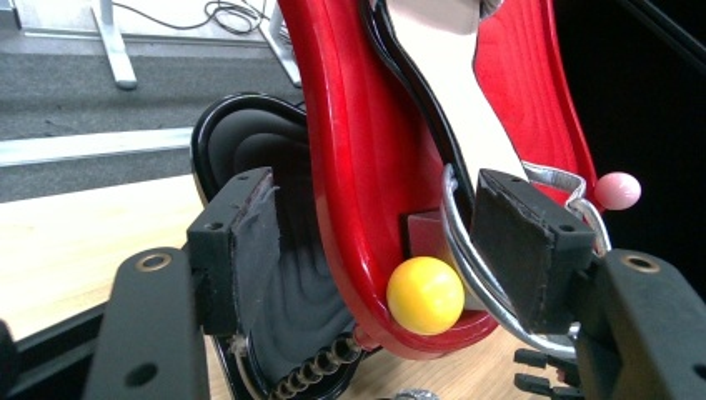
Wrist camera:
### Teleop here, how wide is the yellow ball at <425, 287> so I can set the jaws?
Approx. 3.0 centimeters

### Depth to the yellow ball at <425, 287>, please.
Approx. 14.0 centimeters

